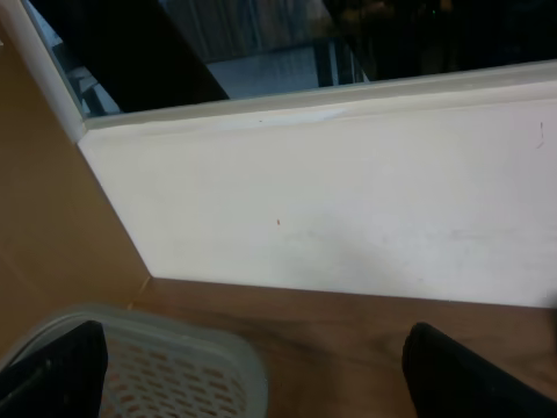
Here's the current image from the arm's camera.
Input: The perforated grey basket at x=179, y=360 vs point x=530, y=217: is the first one farther from the camera? (yes/no)
Output: no
Input: Point x=518, y=70 vs point x=218, y=236: is the first one farther from the camera? (yes/no)
Output: no
Input: Point x=123, y=307 vs point x=134, y=354: is the first one farther from the camera? (yes/no)
Output: yes
